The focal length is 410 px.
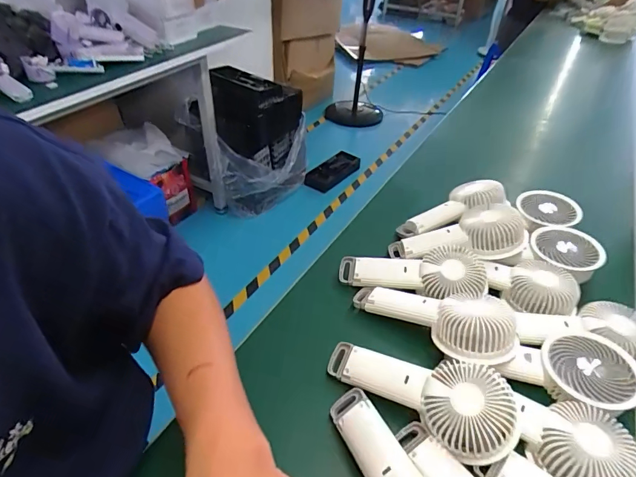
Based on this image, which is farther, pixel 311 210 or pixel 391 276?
pixel 311 210

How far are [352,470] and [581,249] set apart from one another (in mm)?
427

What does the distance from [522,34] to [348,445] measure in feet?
7.077

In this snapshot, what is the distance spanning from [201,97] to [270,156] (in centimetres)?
36.9

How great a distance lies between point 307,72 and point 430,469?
2.380 m

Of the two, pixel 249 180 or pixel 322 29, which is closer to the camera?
pixel 249 180

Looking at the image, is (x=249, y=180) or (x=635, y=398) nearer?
(x=635, y=398)

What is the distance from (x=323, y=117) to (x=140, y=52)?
1.604 m

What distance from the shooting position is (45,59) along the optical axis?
3.144 feet

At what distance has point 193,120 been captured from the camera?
4.916 ft

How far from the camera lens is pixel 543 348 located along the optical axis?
1.442 feet

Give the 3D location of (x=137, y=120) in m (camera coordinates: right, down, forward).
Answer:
(-0.719, -0.471, 1.614)

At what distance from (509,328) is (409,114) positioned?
247.8 cm

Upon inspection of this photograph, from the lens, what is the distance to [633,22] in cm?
173.1

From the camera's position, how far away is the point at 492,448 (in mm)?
361

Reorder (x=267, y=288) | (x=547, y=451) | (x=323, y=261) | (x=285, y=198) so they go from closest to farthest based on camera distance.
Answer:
1. (x=547, y=451)
2. (x=323, y=261)
3. (x=267, y=288)
4. (x=285, y=198)

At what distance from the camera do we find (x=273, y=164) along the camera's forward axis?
1703 millimetres

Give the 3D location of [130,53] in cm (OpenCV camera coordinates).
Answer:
(-49.1, -48.4, 106.3)

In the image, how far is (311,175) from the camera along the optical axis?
6.301 feet

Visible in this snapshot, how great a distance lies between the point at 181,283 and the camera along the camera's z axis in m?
0.365

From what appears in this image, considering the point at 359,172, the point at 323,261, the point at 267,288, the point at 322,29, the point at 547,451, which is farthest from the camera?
the point at 322,29

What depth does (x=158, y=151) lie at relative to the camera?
153.8 centimetres

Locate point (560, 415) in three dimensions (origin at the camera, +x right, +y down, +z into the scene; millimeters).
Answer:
(225, 164, 377)
